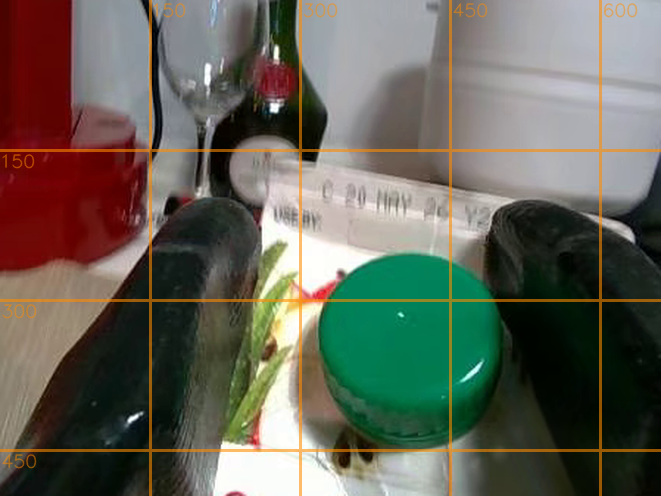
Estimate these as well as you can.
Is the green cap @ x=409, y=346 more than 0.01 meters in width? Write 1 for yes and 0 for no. 1
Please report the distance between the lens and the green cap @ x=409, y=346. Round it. 0.08 meters.
